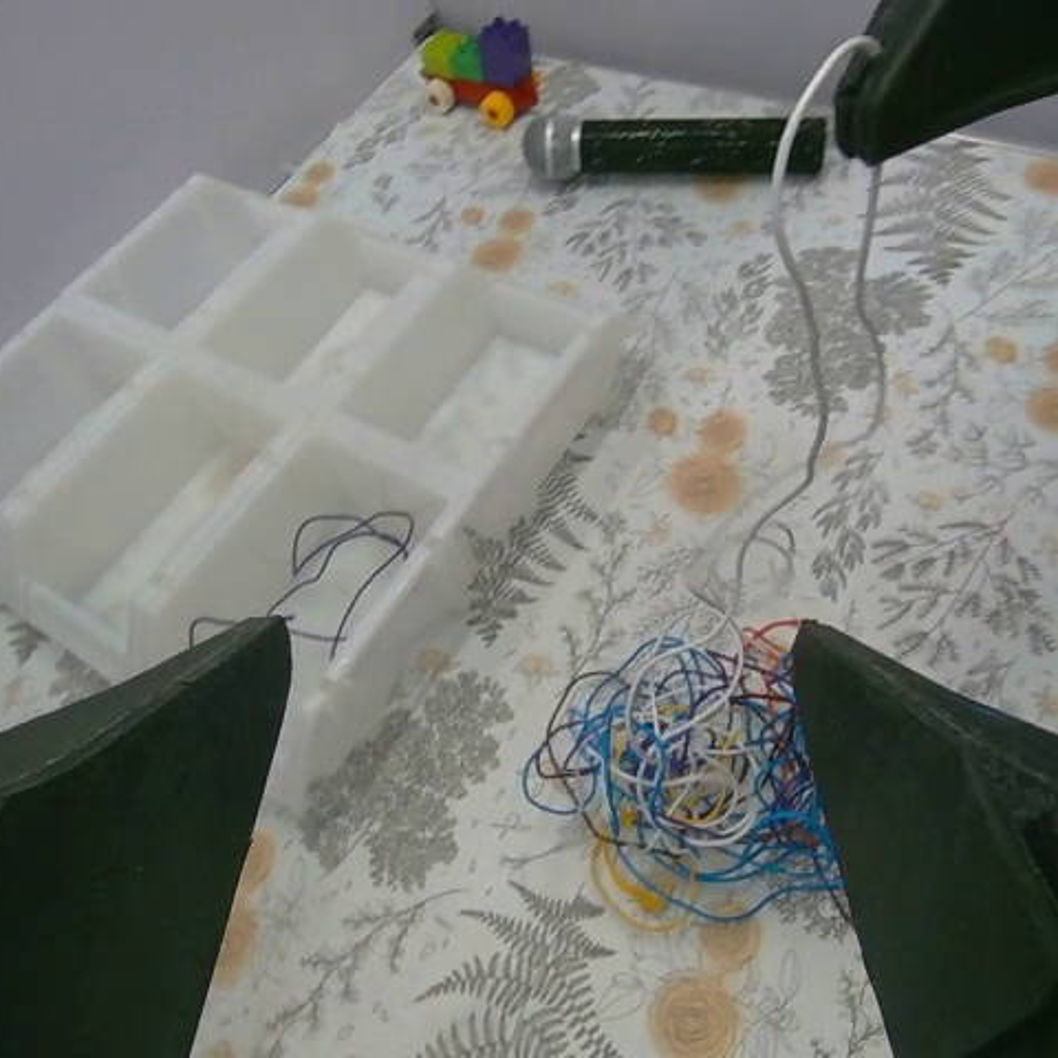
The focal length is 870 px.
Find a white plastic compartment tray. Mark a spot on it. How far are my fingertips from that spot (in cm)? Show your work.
Where the fingertips would meet: pixel (541, 641), depth ~ 14.9 cm
White plastic compartment tray: pixel (157, 452), depth ~ 55.7 cm
Ahead = object depth - fingertip depth = 55.7 - 14.9 = 40.8 cm
Right of the fingertips ~ -25.2 cm
Down from the fingertips ~ -7.2 cm
Total distance = sqrt(ahead**2 + right**2 + down**2) = sqrt(40.8**2 + (-25.2)**2 + (-7.2)**2) = 48.5 cm
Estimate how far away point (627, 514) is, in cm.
52.8
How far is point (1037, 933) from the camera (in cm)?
7.6
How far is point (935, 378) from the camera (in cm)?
54.7
